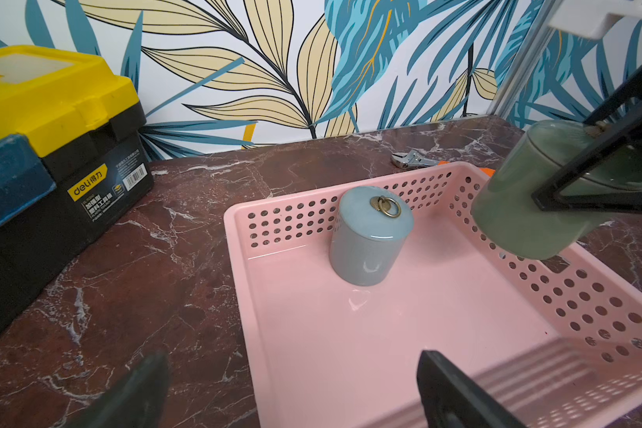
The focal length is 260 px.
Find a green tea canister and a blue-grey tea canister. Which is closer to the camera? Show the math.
Green tea canister: pixel (518, 223), depth ≈ 22.2 cm
Blue-grey tea canister: pixel (370, 240), depth ≈ 26.2 cm
Compare the depths: 22.2 < 26.2
Answer: green tea canister
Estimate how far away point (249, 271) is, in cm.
32.5
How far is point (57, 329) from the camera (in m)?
0.273
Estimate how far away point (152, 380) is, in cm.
8.5
